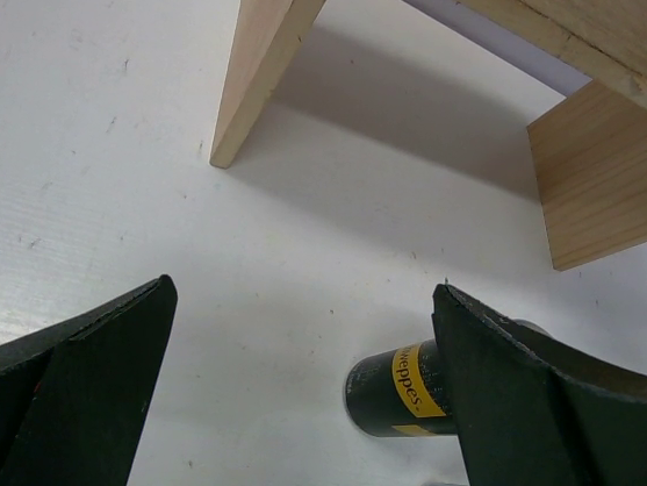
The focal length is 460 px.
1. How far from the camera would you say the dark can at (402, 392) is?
26.9 cm
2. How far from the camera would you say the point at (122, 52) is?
34.4 cm
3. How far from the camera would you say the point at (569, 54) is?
23.0 cm
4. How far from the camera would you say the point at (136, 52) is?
34.9 cm
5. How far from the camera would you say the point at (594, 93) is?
49.9 cm
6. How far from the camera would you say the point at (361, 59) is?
47.1 cm
